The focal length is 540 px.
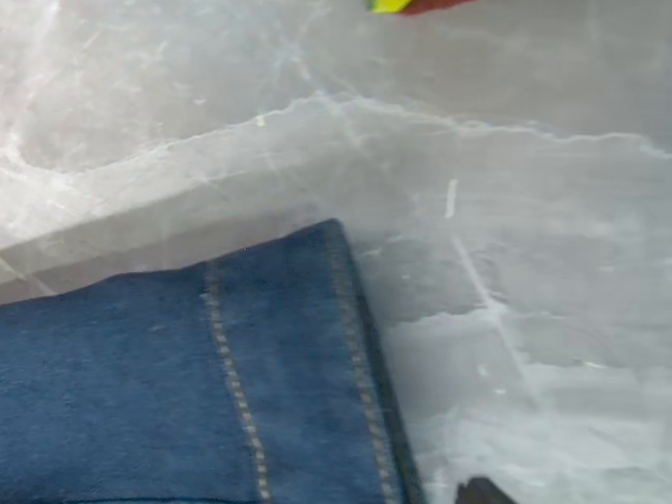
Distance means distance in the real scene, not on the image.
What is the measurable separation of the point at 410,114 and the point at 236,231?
0.07 m

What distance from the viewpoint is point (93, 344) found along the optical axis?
168 mm

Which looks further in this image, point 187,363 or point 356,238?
point 356,238

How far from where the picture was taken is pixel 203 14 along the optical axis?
20.6 cm

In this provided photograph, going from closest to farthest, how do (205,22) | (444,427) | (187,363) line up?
(187,363) → (444,427) → (205,22)

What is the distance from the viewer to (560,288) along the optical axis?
0.600 feet

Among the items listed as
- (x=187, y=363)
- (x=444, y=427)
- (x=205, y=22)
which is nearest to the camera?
(x=187, y=363)

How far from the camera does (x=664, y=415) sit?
178mm

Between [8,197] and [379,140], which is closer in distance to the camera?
[379,140]

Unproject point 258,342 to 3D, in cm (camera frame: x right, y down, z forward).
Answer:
(-2.4, 2.5, 16.4)

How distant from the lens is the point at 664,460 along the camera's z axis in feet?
0.58

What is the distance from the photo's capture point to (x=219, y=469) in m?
0.17

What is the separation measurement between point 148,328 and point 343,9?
12.7 cm

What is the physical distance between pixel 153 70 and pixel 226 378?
0.405ft

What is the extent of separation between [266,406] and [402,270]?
0.06 meters

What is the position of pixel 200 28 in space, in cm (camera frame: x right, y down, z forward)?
(-5.5, -8.5, 20.6)

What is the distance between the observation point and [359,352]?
16.2 cm

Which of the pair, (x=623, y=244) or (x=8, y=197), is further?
(x=8, y=197)

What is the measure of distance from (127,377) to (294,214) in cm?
7.9

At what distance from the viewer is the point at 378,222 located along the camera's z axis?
192 mm

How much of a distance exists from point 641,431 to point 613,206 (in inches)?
2.28

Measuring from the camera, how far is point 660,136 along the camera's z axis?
0.18 m

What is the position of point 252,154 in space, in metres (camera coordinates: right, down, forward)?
(-0.032, -0.035, 0.200)
